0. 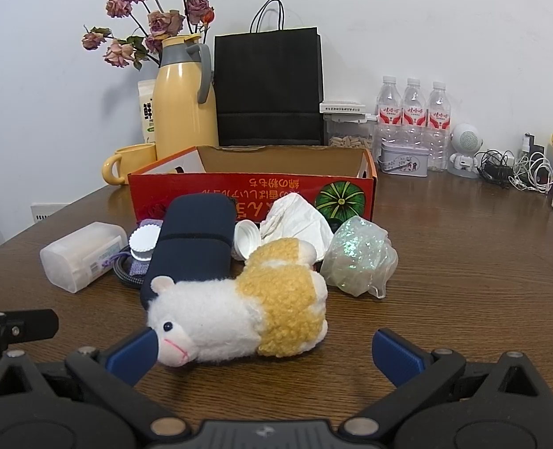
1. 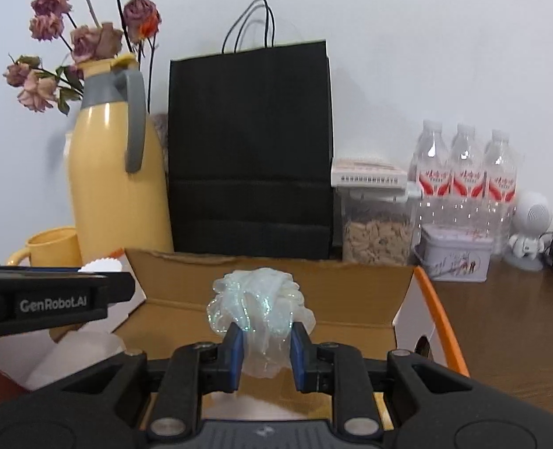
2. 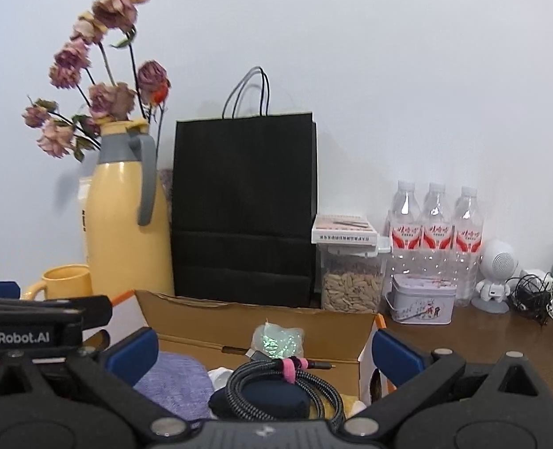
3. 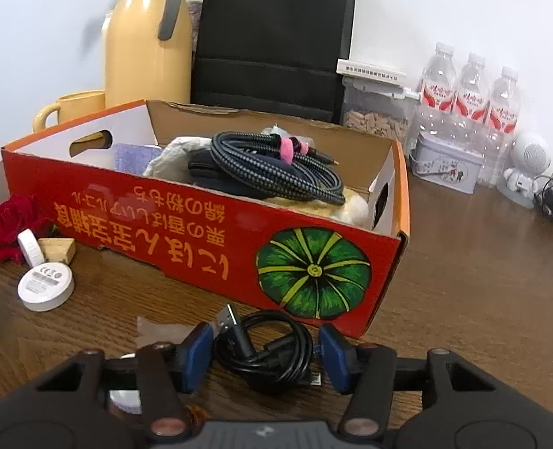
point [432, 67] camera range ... 486 mm
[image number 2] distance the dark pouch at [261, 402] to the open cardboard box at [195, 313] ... 230 mm
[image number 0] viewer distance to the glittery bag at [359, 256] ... 253 mm
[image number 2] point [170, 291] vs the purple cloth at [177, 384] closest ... the purple cloth at [177, 384]
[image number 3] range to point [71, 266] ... 202 mm
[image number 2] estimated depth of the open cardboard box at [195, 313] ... 409 mm
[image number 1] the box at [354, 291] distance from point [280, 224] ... 193 mm
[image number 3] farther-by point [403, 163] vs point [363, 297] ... 88 mm
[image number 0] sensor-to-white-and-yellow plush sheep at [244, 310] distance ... 186 mm
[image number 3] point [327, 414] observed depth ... 135 mm
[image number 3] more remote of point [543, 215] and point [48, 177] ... point [543, 215]
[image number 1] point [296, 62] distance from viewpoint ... 418 mm
